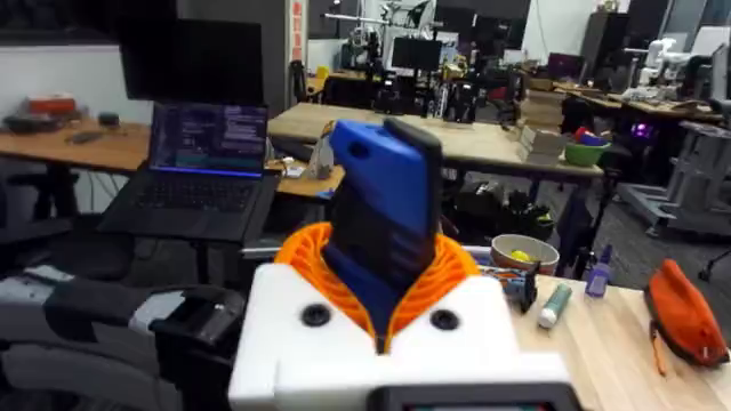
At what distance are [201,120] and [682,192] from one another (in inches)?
143.44

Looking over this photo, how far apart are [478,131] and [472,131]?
0.04 metres

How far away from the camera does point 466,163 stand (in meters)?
2.13

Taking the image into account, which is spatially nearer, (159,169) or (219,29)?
(159,169)

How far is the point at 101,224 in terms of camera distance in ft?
3.12

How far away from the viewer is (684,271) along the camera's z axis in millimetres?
2753

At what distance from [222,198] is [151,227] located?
0.17 m

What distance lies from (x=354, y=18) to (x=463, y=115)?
121.28 inches

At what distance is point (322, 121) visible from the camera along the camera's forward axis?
2.47m

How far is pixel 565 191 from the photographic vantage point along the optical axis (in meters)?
3.91

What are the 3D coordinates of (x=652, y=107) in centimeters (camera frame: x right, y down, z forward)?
(269.4, -87.3, 398.8)

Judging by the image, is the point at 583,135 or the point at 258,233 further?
the point at 583,135

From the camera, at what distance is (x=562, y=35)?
608.1 cm

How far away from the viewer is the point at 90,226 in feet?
5.36

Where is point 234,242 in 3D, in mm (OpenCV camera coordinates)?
(-307, 98, 943)

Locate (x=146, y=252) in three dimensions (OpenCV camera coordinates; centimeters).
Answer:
(-124.2, 29.9, 231.6)

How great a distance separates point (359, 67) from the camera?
439.2cm

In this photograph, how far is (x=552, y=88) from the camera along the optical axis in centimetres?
274.1

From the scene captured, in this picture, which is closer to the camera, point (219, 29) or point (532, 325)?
point (532, 325)

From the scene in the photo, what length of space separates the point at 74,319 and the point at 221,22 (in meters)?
1.64

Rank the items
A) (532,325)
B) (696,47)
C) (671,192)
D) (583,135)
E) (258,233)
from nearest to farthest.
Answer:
1. (532,325)
2. (258,233)
3. (583,135)
4. (671,192)
5. (696,47)

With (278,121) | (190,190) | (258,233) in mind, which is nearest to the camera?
(258,233)

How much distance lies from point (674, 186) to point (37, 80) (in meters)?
4.33
